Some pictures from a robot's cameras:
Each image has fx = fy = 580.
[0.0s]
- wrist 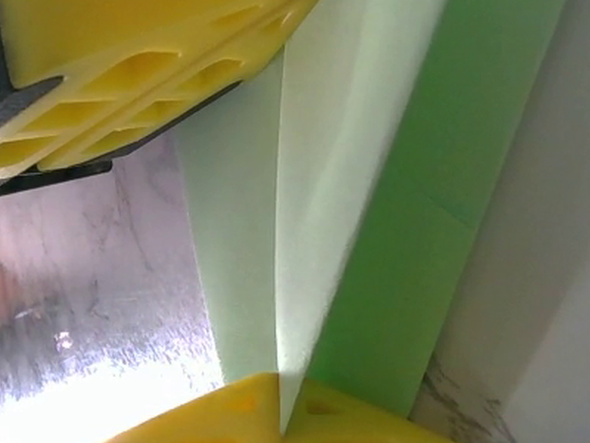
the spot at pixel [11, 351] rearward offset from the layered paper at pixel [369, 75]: 8.3 in.
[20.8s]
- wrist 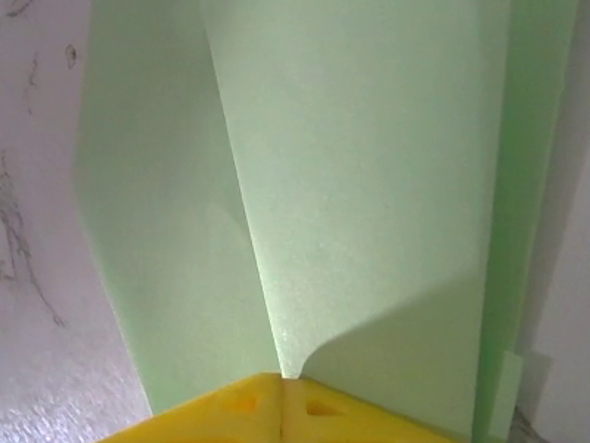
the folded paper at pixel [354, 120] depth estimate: 3.3 in.
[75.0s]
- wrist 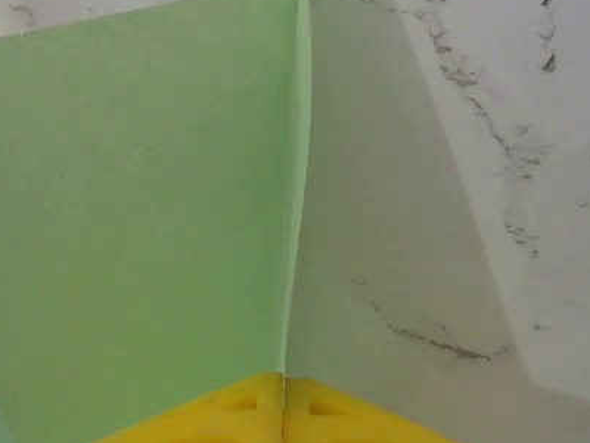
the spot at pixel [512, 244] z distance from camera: 3.7 in.
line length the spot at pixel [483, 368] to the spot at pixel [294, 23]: 3.0 in.
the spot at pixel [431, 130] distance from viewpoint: 4.0 in.
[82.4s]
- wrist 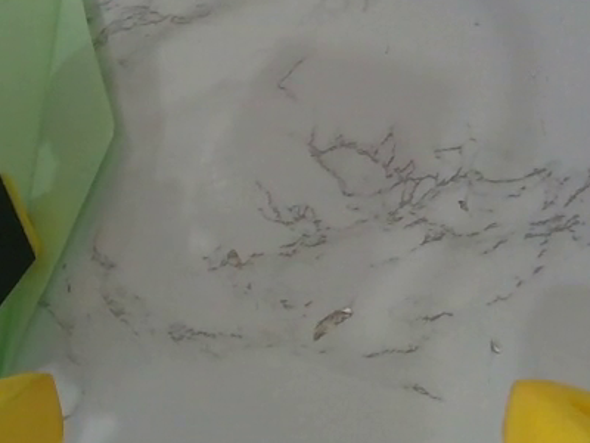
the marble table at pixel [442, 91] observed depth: 7.2 in.
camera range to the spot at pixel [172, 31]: 9.4 in.
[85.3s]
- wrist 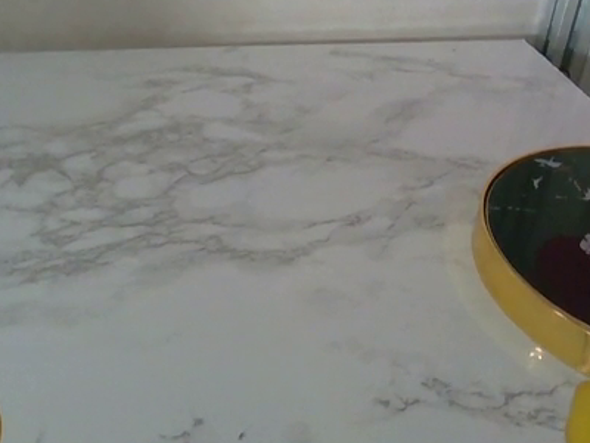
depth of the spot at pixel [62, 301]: 9.8 in.
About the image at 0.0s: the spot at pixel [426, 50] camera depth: 2.8 in.
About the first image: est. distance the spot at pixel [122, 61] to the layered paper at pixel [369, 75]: 1.2 in.
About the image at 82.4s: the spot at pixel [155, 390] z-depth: 8.2 in.
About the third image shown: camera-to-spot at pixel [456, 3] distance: 3.9 in.
